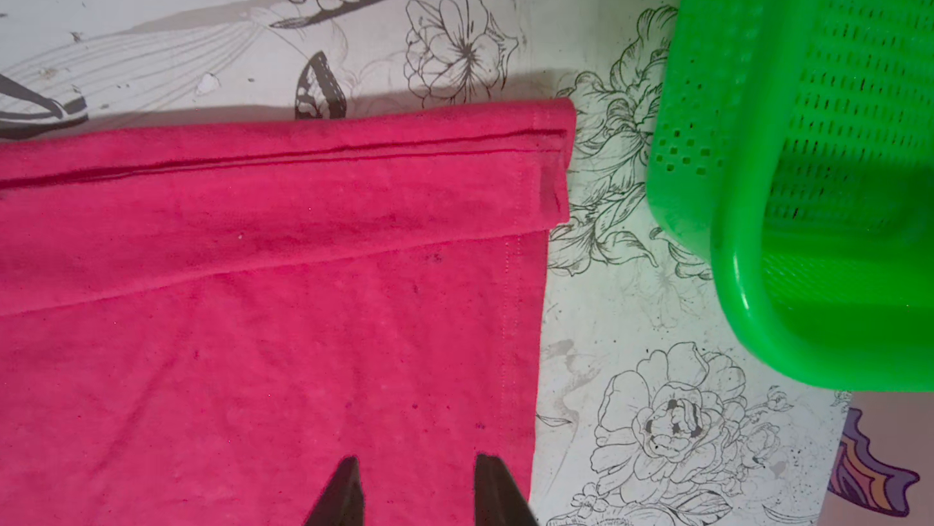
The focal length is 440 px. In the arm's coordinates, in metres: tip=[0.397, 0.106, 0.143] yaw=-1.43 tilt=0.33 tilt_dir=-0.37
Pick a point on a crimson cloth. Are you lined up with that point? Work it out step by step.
Crimson cloth: pixel (125, 322)
Going straight down, the gripper lands at: (382, 294)
Error right in the image: about -0.122 m
Error up in the image: about -0.007 m
Image right, in the arm's axes = (cos(yaw), sin(yaw)) = (cos(-1.43), sin(-1.43)) = (0.140, -0.990)
Image up, in the arm's axes = (-sin(yaw), cos(yaw)) = (0.990, 0.140)
Move = error right * image right + error up * image up = -0.122 * (0.140, -0.990) + (-0.007) * (0.990, 0.140) = (-0.024, 0.120) m
New position = tip + move = (0.397, 0.106) + (-0.024, 0.120) = (0.373, 0.226) m
Length of the move = sqrt((-0.024)^2 + 0.120^2) = 0.122 m
Lined up (within 0.02 m)? 0.122 >= 0.02, so no
